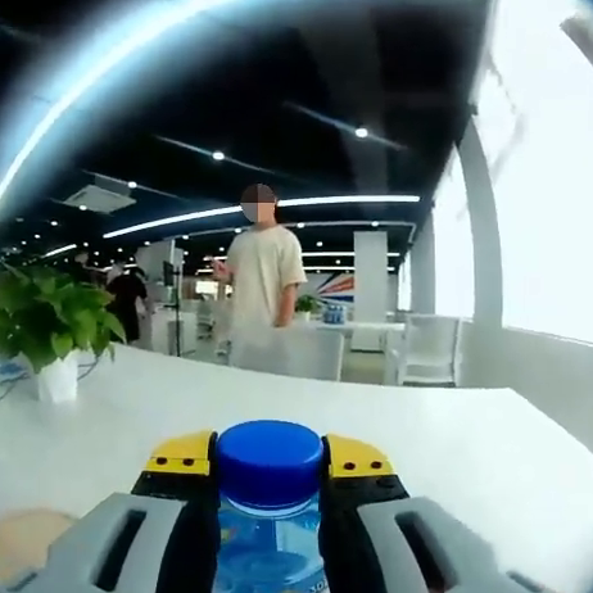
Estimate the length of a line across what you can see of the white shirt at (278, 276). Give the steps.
Real size ≈ 40.9 cm
Edges: (232, 280), (304, 275)
Apparent size = √((304 − 232)² + (280 − 275)²) = 72 px
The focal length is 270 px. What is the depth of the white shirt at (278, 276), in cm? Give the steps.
Distance = focal length × real size / apparent size = 270 × 40.9 / 72 = 153.4 cm
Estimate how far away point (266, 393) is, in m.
0.744
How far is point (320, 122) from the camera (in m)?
2.397
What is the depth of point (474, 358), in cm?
186.6
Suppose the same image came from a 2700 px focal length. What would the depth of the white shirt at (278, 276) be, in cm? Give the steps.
Distance = focal length × real size / apparent size = 2700 × 40.9 / 72 = 1533.8 cm
